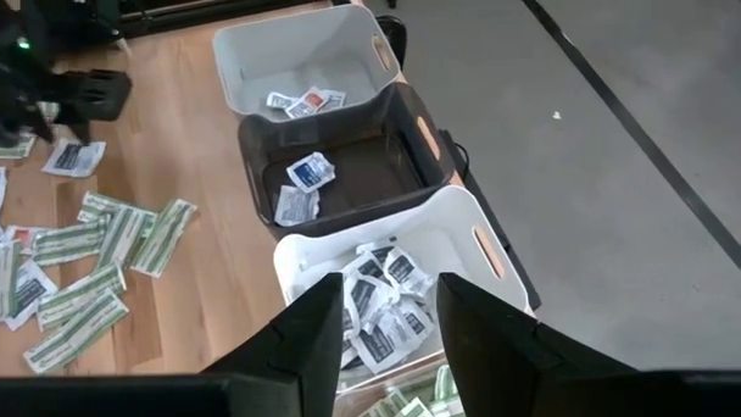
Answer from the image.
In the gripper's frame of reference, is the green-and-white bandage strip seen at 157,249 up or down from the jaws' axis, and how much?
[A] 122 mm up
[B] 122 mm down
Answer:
[B] 122 mm down
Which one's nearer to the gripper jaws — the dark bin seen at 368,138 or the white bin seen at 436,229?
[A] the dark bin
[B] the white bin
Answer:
[B] the white bin
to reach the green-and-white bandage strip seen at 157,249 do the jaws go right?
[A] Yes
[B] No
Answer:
[B] No
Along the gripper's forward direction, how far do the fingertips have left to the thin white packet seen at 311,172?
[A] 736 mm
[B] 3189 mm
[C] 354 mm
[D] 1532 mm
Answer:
[C] 354 mm
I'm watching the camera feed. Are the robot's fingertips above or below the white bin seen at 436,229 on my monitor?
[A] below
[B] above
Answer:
[A] below
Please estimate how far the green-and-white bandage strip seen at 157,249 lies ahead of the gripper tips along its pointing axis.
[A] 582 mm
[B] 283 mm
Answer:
[B] 283 mm
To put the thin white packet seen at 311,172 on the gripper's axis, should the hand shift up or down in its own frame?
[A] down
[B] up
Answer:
[A] down
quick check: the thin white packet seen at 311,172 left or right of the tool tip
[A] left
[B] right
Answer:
[A] left
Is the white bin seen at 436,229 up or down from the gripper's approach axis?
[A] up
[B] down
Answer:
[B] down
